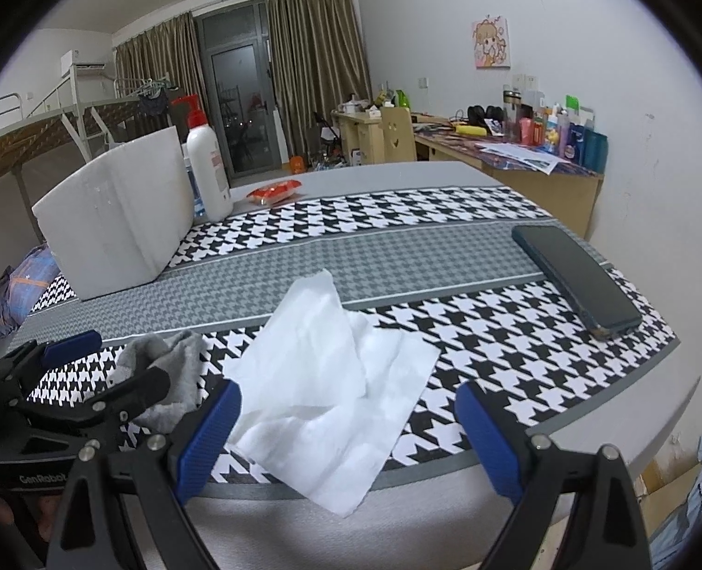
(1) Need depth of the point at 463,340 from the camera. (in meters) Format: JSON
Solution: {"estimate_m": 0.174}
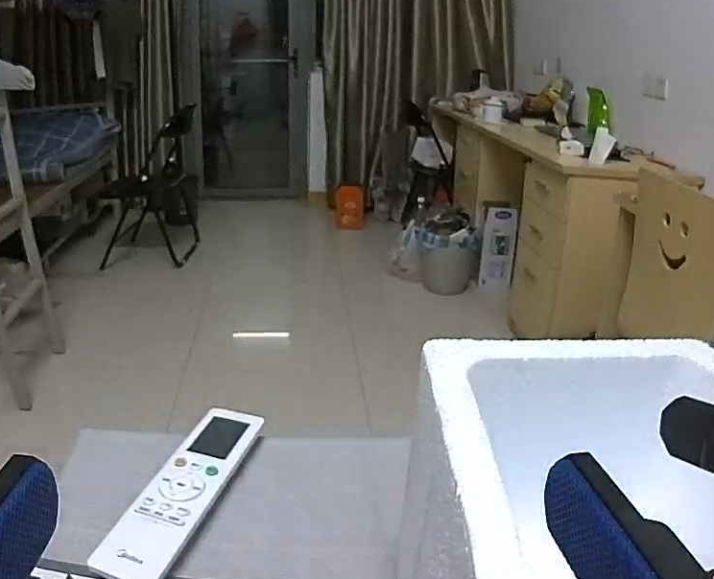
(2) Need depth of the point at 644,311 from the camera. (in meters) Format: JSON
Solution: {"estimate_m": 1.267}
